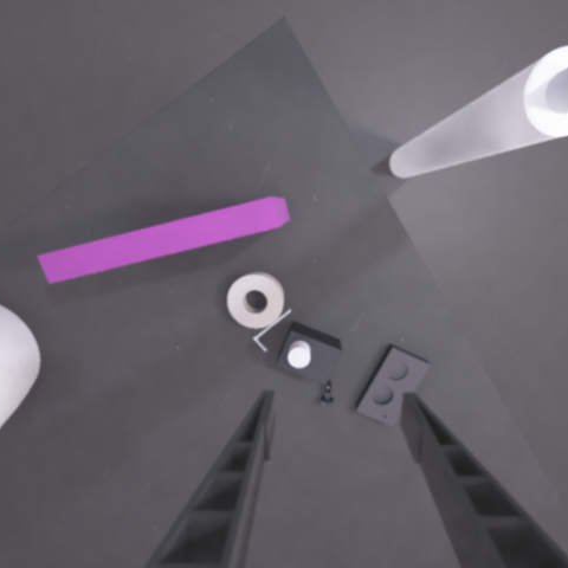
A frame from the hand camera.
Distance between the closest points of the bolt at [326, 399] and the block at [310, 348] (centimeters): 1.1
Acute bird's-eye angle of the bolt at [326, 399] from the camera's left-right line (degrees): 86
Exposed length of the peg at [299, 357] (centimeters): 2.0
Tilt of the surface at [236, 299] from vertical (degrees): 89
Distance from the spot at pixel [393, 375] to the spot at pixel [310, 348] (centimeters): 12.8
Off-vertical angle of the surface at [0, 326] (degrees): 16
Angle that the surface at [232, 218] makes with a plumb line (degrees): 90
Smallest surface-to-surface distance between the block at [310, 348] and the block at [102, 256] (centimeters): 13.2
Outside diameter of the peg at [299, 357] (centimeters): 2.6
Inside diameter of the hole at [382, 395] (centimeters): 3.0
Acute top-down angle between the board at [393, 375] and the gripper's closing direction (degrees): 65
